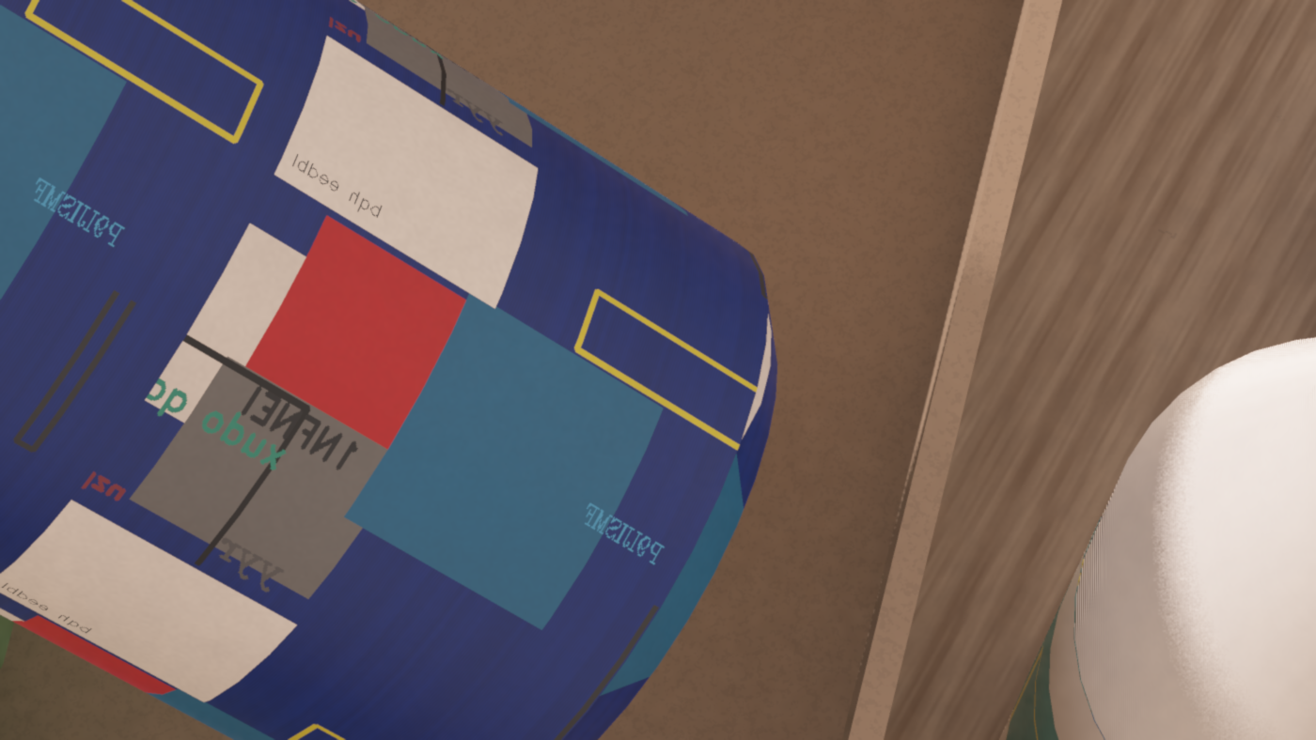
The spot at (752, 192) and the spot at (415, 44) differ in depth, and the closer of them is the spot at (415, 44).
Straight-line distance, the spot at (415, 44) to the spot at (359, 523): 2 inches.
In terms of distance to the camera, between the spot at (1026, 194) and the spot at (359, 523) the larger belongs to the spot at (1026, 194).
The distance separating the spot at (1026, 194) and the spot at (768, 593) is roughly 3 inches.
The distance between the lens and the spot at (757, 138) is 21 inches.
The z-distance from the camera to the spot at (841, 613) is 20 inches.
